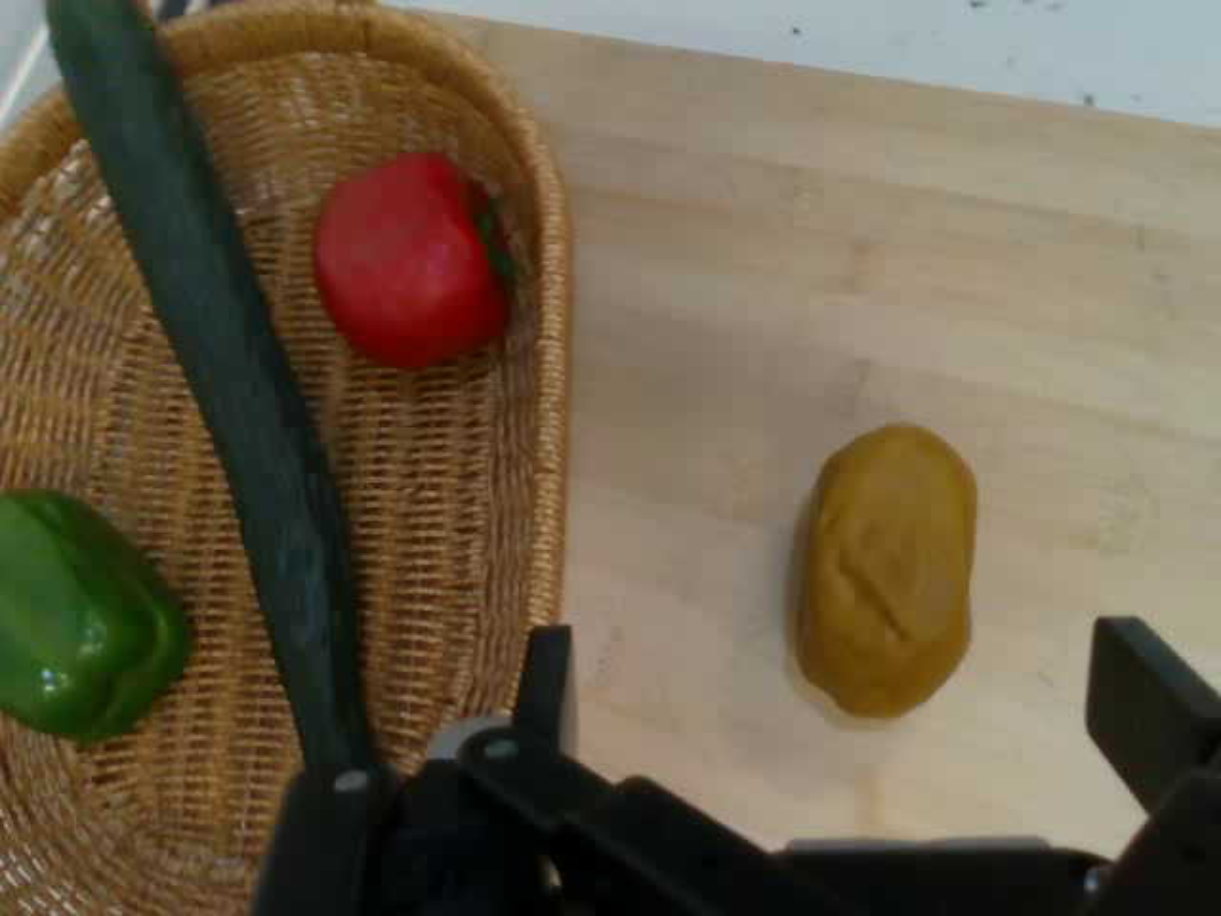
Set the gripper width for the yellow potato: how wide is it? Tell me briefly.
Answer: The yellow potato has a width of 4.5 centimeters.
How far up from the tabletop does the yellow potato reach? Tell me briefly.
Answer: As it sits, the yellow potato is 5.4 centimeters tall.
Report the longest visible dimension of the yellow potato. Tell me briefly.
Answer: The maximum extent of the yellow potato is roughly 8.8 centimeters.
